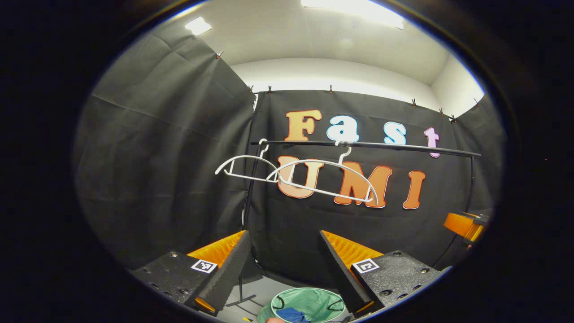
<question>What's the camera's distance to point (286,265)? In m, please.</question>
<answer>0.652</answer>
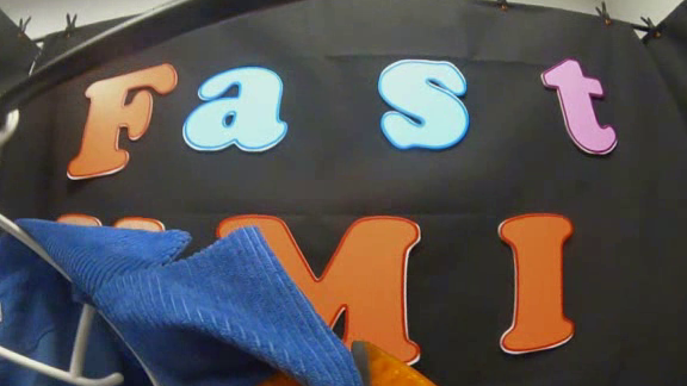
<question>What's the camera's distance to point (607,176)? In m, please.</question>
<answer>0.675</answer>
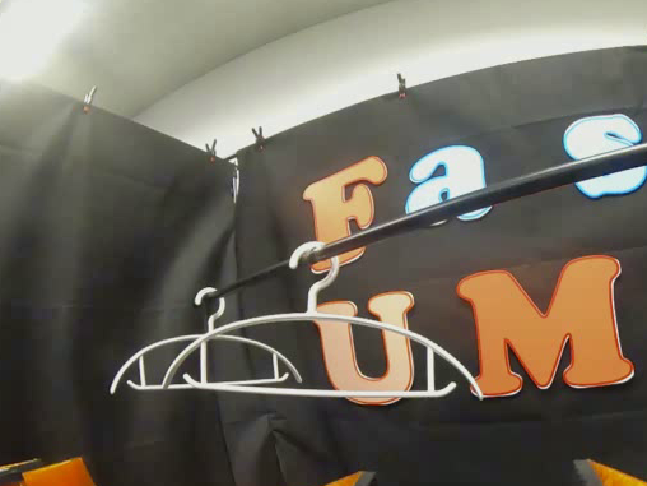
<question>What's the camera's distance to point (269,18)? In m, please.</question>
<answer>2.093</answer>
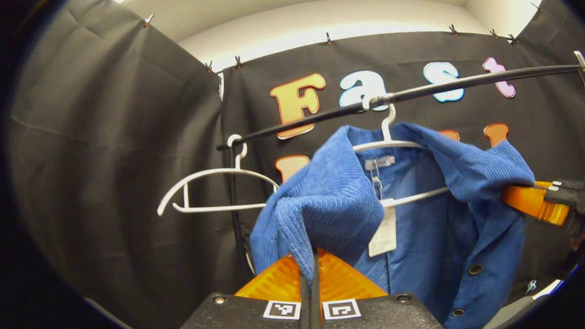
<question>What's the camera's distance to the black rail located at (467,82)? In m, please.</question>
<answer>0.196</answer>
